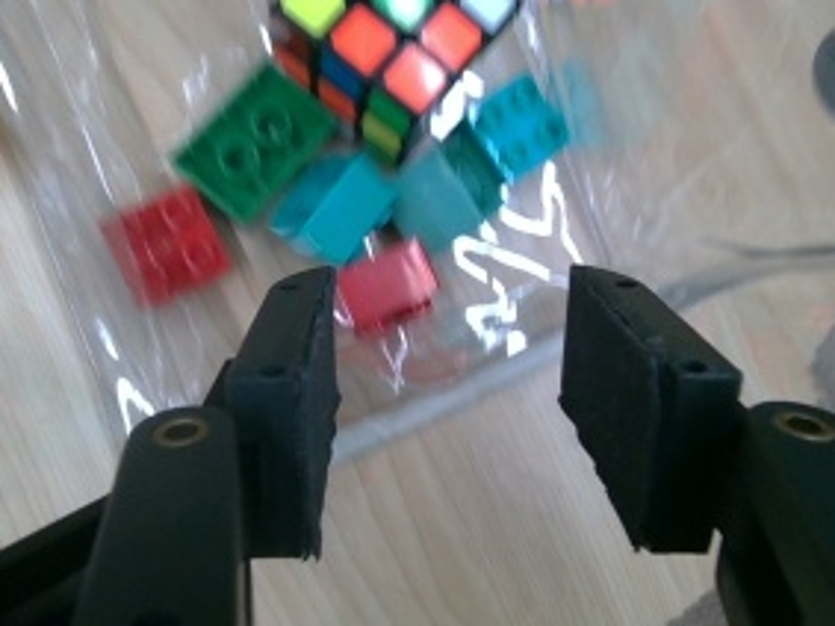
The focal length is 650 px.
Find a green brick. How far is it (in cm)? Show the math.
Pixel: (269, 131)
Endpoints: (208, 195), (306, 92)
Size in the image = sqrt((306 - 208)^2 + (195 - 92)^2) = 142 px
Physical size ≈ 4.8 cm
Depth = focal length * physical size / size in the image = 650 * 4.8 / 142 = 22.0 cm
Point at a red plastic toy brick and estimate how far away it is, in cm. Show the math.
Pixel: (166, 246)
Endpoints: (120, 270), (210, 225)
Size in the image = sqrt((210 - 120)^2 + (270 - 225)^2) = 101 px
Physical size ≈ 3.4 cm
Depth = focal length * physical size / size in the image = 650 * 3.4 / 101 = 21.9 cm
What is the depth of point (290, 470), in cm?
6.8
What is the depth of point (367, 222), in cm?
21.4
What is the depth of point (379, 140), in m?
0.217
